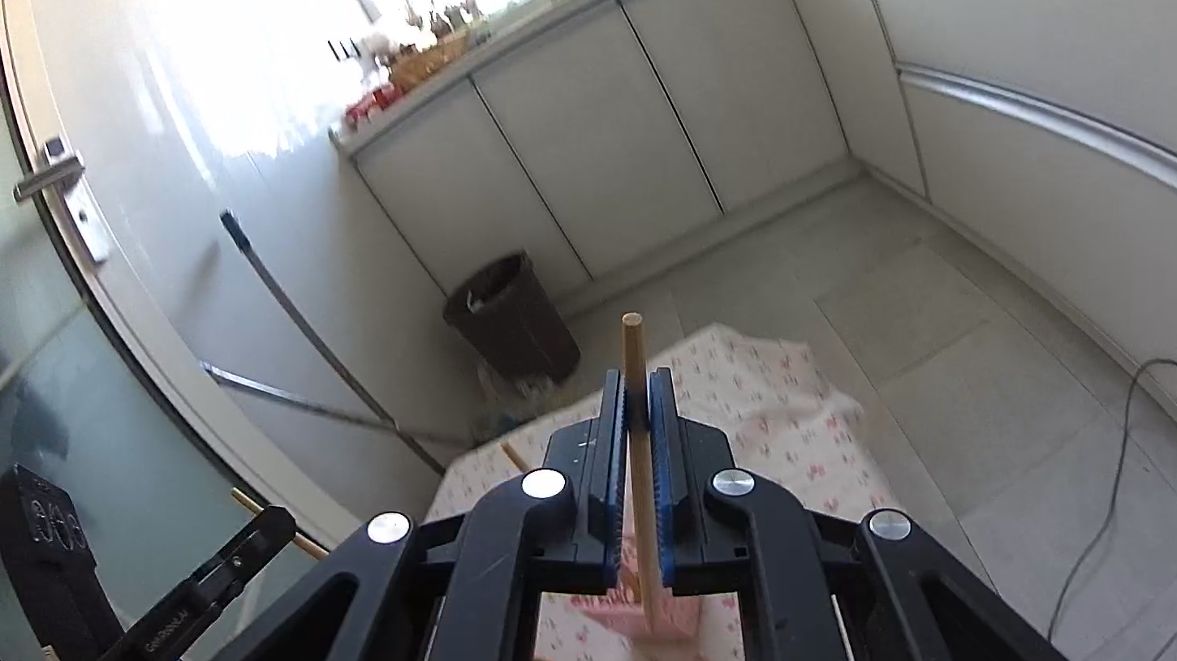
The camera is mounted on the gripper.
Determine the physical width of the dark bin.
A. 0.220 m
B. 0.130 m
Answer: A.
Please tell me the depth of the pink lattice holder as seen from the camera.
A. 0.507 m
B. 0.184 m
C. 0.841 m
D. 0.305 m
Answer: D.
